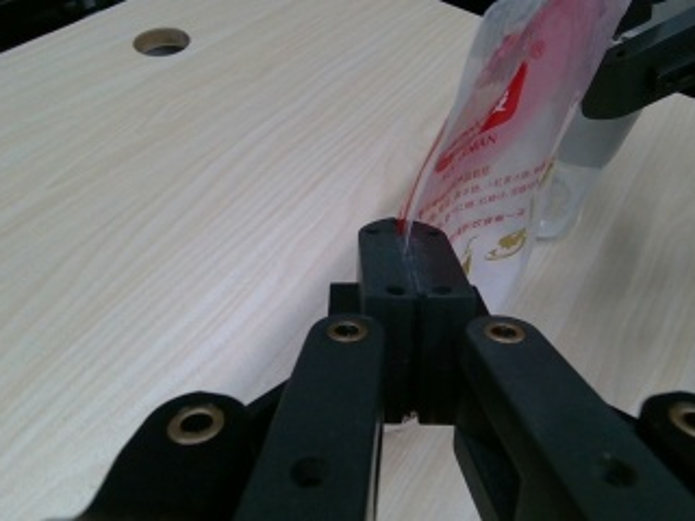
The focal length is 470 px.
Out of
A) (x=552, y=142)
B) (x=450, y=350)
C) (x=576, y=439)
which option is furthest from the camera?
(x=552, y=142)

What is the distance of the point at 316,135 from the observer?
0.36m

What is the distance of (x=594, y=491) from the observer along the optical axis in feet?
0.15

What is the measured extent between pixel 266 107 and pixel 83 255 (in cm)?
17.8

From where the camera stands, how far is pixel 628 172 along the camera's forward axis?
1.161ft

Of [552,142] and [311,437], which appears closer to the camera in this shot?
[311,437]

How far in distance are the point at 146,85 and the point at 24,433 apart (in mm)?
279

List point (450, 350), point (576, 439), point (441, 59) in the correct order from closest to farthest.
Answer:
point (576, 439) → point (450, 350) → point (441, 59)

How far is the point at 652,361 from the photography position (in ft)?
0.85

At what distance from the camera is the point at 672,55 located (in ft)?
0.46

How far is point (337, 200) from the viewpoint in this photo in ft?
1.06

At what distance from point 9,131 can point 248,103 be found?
173 mm

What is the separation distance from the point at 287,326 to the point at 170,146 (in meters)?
0.17

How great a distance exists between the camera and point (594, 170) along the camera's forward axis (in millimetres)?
260

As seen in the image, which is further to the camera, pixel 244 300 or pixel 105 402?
pixel 244 300

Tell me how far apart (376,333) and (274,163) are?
28.5 centimetres

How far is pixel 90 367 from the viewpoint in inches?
9.75

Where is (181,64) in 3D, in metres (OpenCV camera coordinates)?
(-0.143, -0.170, 0.412)

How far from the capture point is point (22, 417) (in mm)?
232

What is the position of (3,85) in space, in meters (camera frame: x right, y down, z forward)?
(-0.272, -0.139, 0.383)

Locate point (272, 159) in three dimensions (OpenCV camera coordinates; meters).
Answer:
(-0.054, -0.074, 0.346)

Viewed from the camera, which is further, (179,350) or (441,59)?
(441,59)

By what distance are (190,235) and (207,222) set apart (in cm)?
1.4
